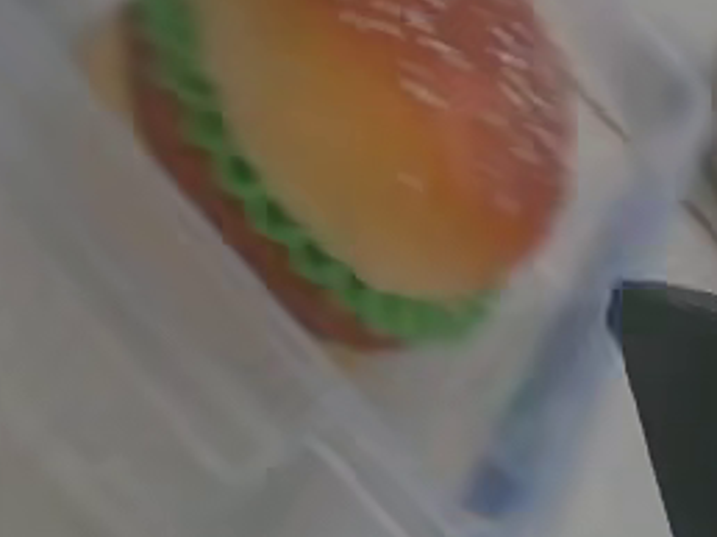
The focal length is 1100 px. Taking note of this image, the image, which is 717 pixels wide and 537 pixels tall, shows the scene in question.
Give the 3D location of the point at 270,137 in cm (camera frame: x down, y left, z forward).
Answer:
(-2.3, 1.5, 18.9)

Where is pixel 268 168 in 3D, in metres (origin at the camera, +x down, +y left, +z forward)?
(-0.017, 0.016, 0.191)

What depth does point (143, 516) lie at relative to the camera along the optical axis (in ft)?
0.57

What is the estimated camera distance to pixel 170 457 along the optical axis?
0.18m

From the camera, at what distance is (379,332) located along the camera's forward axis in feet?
0.67

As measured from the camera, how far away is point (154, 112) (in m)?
0.20

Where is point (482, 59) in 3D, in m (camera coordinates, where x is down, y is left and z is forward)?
(-0.036, -0.021, 0.195)

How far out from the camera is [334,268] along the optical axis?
0.20 meters

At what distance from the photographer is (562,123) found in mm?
210

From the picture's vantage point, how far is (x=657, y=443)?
0.10m

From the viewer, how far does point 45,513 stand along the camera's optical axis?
0.537 feet

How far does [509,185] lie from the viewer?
0.19 metres
